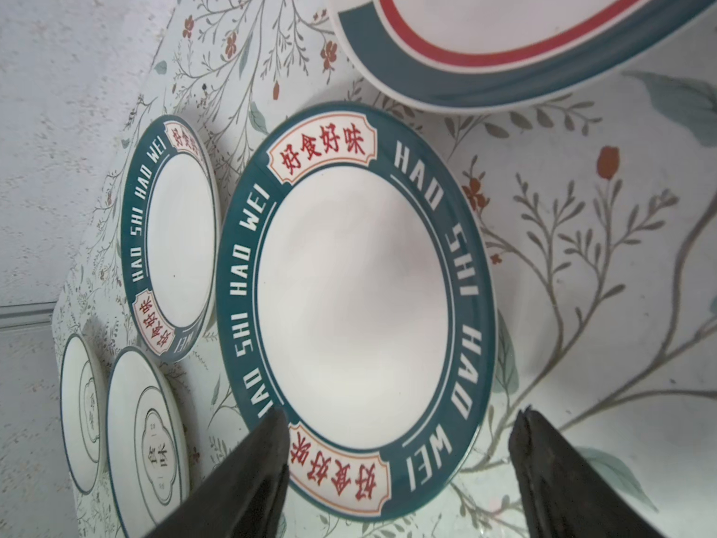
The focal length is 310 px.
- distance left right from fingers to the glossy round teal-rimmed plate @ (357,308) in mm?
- The horizontal offset in the image from the tool tip to the glossy round teal-rimmed plate @ (357,308) is 26 mm to the left.
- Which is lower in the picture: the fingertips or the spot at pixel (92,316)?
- In the picture, the fingertips appear lower than the spot at pixel (92,316).
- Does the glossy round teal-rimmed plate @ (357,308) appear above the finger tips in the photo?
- Yes.
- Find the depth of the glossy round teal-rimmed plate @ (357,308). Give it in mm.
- The photo places the glossy round teal-rimmed plate @ (357,308) at a depth of 167 mm.
